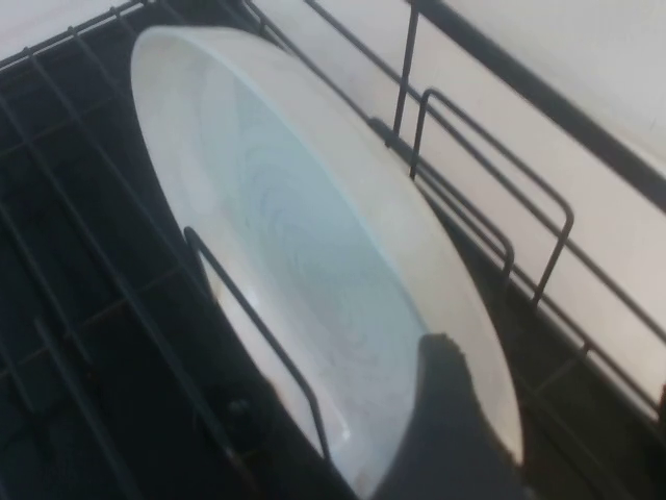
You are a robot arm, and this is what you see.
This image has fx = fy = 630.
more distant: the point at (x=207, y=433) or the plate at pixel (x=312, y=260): point at (x=207, y=433)
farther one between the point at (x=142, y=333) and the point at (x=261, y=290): point at (x=142, y=333)
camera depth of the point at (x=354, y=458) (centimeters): 25.0
